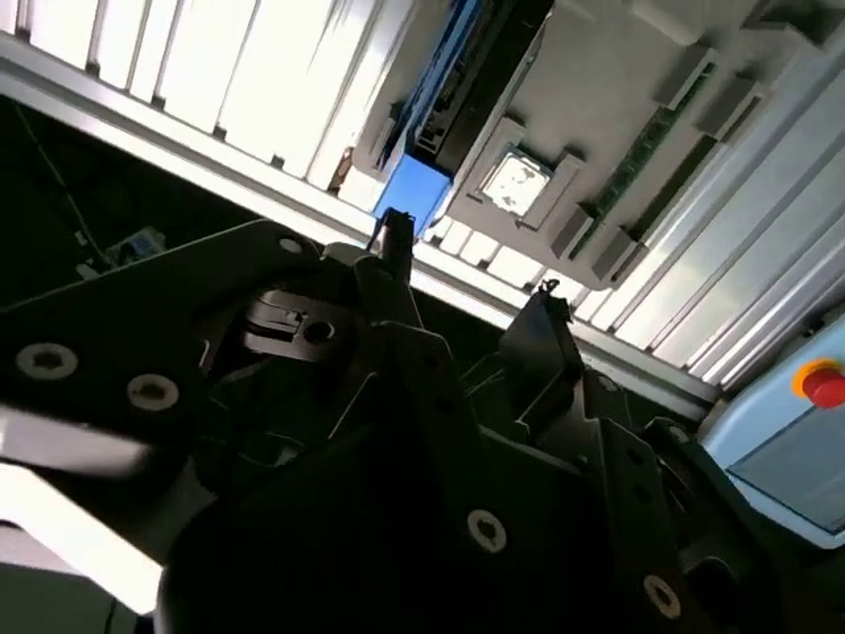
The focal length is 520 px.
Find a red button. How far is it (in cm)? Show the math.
Pixel: (823, 386)
Edges: (823, 369), (823, 407)
Size in pixels = 407 - 369 = 38 px
Actual size: about 2.8 cm
Depth = focal length * actual size / size in pixels = 520 * 2.8 / 38 = 38.3 cm
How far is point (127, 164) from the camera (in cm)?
116.5
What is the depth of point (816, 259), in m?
0.383
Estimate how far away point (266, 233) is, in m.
0.106
